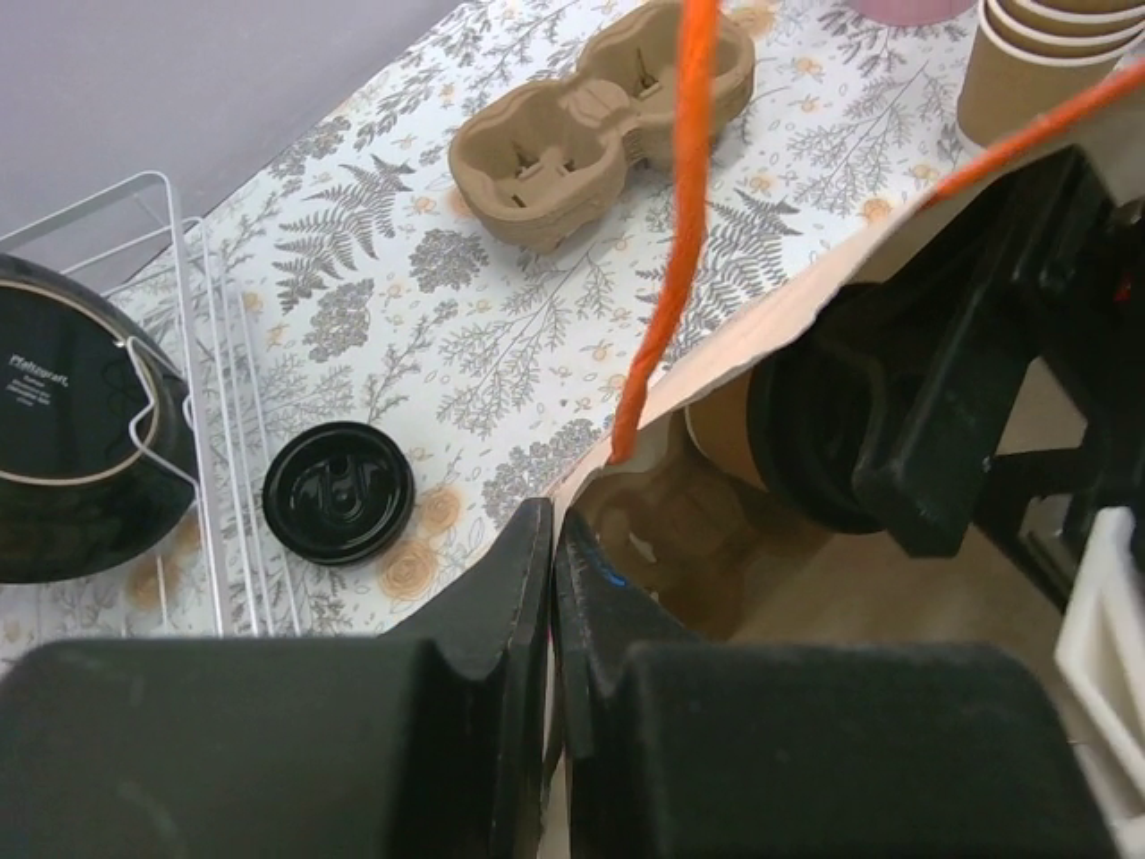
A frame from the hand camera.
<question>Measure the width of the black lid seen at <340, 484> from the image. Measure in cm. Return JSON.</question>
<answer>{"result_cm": 9.1}</answer>
